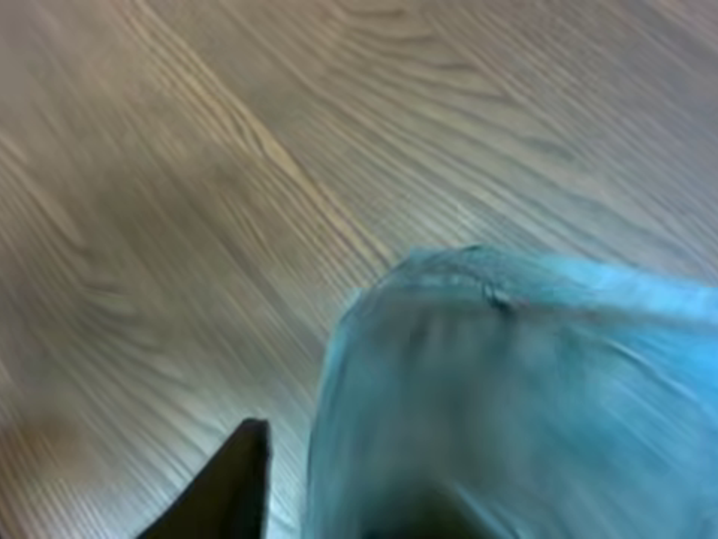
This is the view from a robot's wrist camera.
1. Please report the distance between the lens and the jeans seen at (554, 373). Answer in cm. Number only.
28.7
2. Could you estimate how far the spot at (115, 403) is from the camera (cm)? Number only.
34.2
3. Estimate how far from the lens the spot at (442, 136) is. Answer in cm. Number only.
31.7
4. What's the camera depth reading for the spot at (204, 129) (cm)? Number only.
34.9
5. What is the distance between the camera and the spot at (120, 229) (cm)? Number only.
35.5
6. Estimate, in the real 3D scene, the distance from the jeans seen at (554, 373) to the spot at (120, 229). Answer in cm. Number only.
31.3
